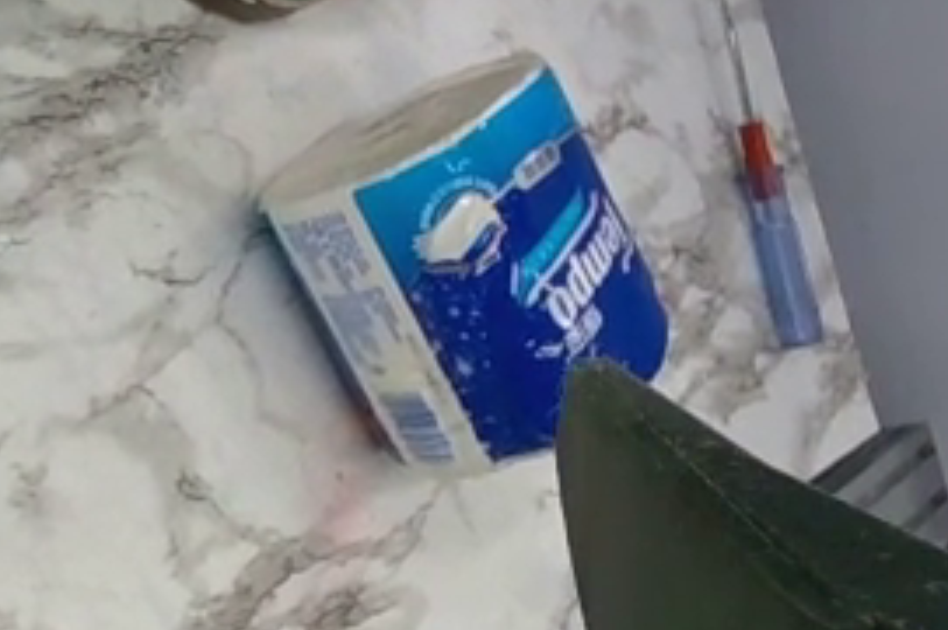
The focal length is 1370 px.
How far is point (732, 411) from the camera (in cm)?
67.3
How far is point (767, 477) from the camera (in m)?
0.105
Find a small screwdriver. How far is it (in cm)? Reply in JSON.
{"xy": [788, 292], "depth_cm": 72.0}
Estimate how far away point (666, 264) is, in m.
0.667
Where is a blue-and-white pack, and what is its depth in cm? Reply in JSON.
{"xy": [456, 236], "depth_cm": 42.6}
